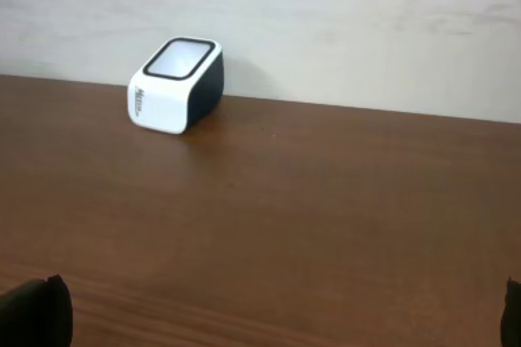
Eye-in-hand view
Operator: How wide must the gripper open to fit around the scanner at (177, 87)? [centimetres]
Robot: roughly 12.6 cm
